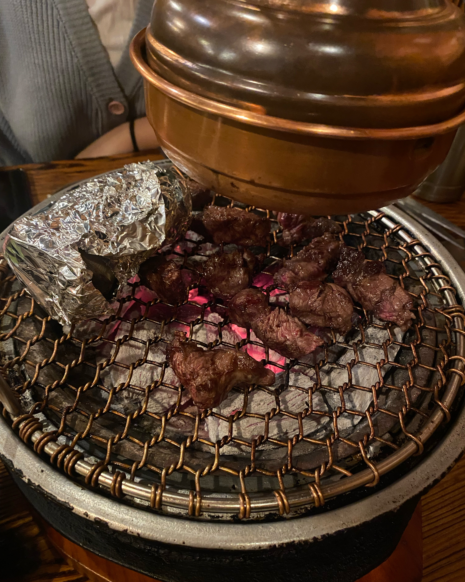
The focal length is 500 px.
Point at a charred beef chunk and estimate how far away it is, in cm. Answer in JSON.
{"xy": [213, 370], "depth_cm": 26.5}
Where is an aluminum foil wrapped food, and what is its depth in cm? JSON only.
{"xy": [97, 238], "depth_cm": 28.7}
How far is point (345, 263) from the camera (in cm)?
33.0
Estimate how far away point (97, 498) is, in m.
0.22
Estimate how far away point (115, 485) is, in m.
0.22
